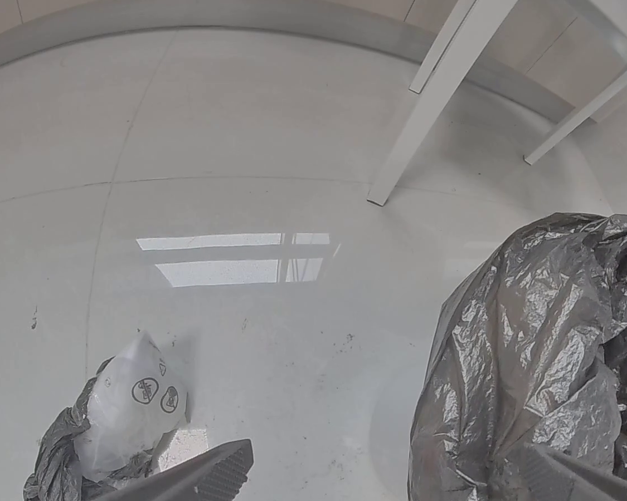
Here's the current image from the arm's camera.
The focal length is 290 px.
Distance of the spot at (496, 225) from the lens?
A. 0.153 m
B. 0.465 m
C. 0.267 m
D. 0.088 m
-> B. 0.465 m
depth from camera for the spot at (167, 443)
A. 0.087 m
B. 0.146 m
C. 0.412 m
D. 0.245 m
-> D. 0.245 m
I need to know which of the spot at (438, 155) and the spot at (379, 357) is farther from the camera.
A. the spot at (438, 155)
B. the spot at (379, 357)
-> A. the spot at (438, 155)
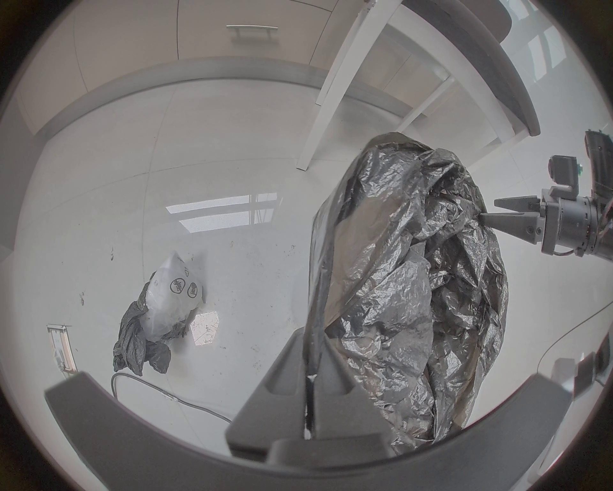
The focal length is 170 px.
Distance of the spot at (273, 224) from the lens?
A. 0.573 m
B. 0.340 m
-> B. 0.340 m
depth from camera for the spot at (248, 226)
A. 0.320 m
B. 0.219 m
C. 0.150 m
D. 0.468 m
-> A. 0.320 m
I need to know which of the spot at (365, 102) and the spot at (253, 306) is farther from the camera.
A. the spot at (253, 306)
B. the spot at (365, 102)
-> B. the spot at (365, 102)
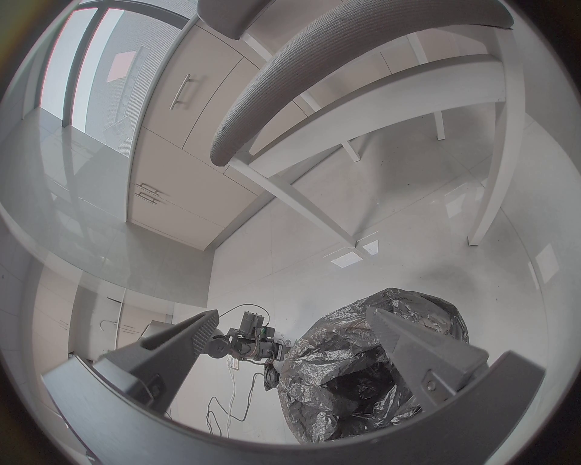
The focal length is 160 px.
Distance of the spot at (287, 190) from the lens?
A. 0.281 m
B. 0.576 m
-> A. 0.281 m
depth from camera for the spot at (324, 305)
A. 0.156 m
B. 0.457 m
C. 0.223 m
D. 0.319 m
-> B. 0.457 m
I need to know which of the spot at (185, 157) and the spot at (190, 192) is farther from the camera.
A. the spot at (185, 157)
B. the spot at (190, 192)
-> B. the spot at (190, 192)
